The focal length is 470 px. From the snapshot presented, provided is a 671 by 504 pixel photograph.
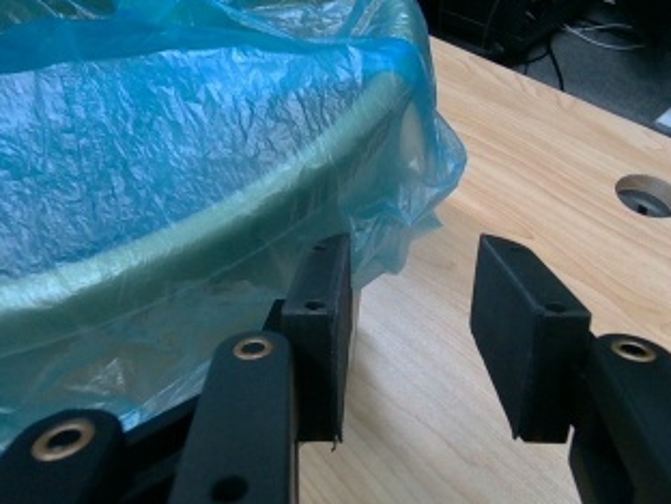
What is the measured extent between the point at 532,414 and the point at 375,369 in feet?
0.678

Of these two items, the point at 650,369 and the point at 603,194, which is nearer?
the point at 650,369

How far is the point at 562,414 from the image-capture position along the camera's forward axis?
0.245ft

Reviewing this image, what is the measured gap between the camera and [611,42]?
165.6cm

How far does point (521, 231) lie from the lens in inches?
13.29

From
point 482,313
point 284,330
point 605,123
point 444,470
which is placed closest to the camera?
point 284,330

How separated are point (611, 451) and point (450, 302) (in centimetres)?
24.3

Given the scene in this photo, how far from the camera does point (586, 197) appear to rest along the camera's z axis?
1.167ft

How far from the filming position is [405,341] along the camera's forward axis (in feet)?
0.943

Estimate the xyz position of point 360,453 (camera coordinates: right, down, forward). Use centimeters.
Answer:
(1.3, 10.7, 24.7)

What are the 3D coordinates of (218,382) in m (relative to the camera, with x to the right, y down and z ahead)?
(-0.015, 0.017, 0.063)

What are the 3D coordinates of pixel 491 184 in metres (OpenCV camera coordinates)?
(0.127, -0.055, 0.372)

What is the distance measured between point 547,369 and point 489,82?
0.457 m

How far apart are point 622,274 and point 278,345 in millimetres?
314

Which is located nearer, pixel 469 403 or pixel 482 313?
pixel 482 313

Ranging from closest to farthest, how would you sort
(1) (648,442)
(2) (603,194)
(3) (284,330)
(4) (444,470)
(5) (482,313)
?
1. (1) (648,442)
2. (3) (284,330)
3. (5) (482,313)
4. (4) (444,470)
5. (2) (603,194)

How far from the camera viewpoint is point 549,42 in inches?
65.37

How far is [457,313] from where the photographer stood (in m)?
0.297

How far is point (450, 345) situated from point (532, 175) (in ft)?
0.582

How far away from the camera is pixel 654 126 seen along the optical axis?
4.350 feet

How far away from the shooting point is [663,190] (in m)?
0.358

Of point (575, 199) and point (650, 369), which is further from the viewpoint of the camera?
point (575, 199)

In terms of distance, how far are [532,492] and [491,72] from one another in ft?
1.334
